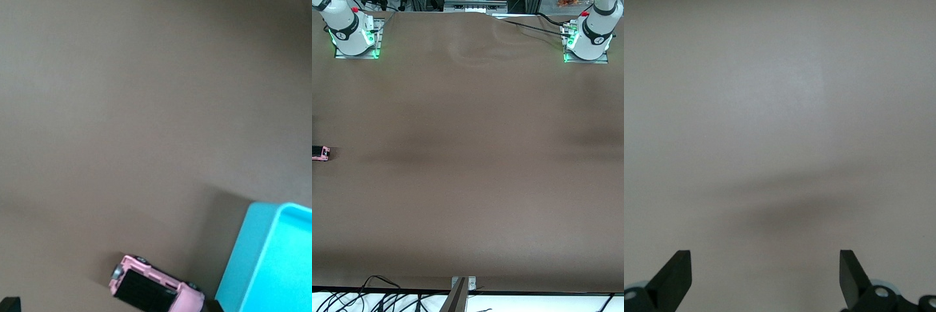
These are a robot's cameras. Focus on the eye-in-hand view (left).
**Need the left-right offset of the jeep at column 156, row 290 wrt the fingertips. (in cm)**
4.0 centimetres to the right

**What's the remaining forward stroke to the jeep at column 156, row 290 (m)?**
0.211 metres

